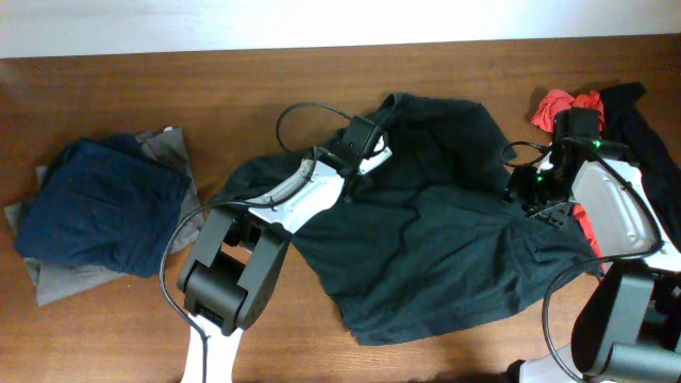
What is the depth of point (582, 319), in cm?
50.2
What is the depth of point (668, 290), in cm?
47.0
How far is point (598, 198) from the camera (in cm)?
56.3
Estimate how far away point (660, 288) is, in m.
0.470
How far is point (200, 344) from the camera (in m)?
0.583
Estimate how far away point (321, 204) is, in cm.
65.8
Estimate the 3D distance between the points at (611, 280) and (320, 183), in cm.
34.6
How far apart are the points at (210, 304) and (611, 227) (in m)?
0.443
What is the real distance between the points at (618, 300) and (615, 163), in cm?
21.3
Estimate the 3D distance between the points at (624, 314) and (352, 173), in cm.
38.3
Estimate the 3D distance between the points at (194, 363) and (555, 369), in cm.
44.6
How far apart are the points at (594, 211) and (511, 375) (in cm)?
28.9
